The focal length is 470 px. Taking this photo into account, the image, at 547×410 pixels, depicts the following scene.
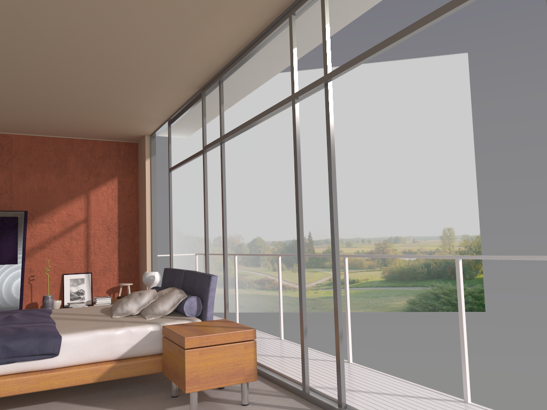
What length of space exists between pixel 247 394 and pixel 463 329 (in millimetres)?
1647

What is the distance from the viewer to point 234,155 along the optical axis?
84.2 feet

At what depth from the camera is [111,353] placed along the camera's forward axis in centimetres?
380

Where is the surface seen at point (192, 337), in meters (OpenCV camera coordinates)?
(-0.58, 0.95, 3.39)

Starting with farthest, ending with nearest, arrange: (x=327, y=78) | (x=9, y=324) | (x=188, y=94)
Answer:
(x=188, y=94) > (x=9, y=324) > (x=327, y=78)

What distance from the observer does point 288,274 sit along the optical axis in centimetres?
2457

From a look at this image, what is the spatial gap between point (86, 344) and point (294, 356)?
201 centimetres

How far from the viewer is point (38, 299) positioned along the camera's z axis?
7.73 m

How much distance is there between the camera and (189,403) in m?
3.65

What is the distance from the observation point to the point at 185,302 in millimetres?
4317

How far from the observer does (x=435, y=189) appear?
23.4 meters

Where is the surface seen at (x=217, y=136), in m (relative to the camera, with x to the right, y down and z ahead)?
(-3.09, -3.76, 25.94)

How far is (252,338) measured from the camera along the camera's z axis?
3.60 metres

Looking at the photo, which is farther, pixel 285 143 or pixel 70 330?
pixel 285 143

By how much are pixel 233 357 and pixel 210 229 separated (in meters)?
22.3

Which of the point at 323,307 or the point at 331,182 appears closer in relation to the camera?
the point at 331,182

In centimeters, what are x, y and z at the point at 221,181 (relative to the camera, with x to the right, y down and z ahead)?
(-58, -26, 536)

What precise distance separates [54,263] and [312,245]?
57.4 ft

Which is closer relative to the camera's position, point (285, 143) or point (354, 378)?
point (354, 378)

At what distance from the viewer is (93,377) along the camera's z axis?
3.67 meters

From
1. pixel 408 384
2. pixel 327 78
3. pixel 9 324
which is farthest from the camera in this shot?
pixel 9 324

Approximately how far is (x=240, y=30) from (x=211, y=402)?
319cm

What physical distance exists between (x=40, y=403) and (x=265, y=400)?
179 centimetres
